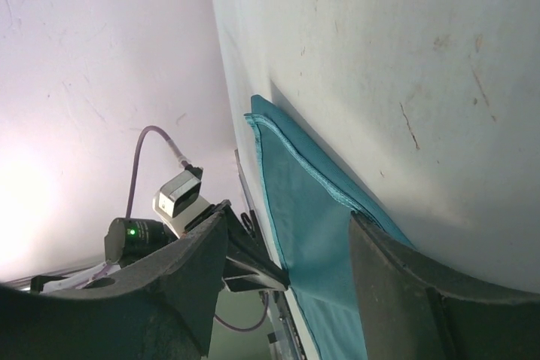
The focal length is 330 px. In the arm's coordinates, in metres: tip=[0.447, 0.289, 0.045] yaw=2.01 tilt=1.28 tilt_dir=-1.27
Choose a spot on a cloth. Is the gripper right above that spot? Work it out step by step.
Cloth: at (313, 196)
Spot straight below the gripper: (339, 204)
Error right in the image ≈ -0.033 m
Error up in the image ≈ -0.029 m (as if seen from straight overhead; perspective puts the point's pixel above the landing spot)
Image right, in the arm's axes = (cos(yaw), sin(yaw)) = (cos(2.01), sin(2.01)) = (-0.425, 0.905)
Image up, in the arm's axes = (-sin(yaw), cos(yaw)) = (-0.905, -0.425)
Move = error right · image right + error up · image up = -0.033 · (-0.425, 0.905) + (-0.029) · (-0.905, -0.425) = (0.040, -0.018) m
New position = tip + move = (0.447, 0.289) + (0.040, -0.018) = (0.487, 0.271) m
Distance to move = √(0.040² + (-0.018)²) = 0.044 m
Lined up (within 0.02 m)? 0.044 ≥ 0.02, so no
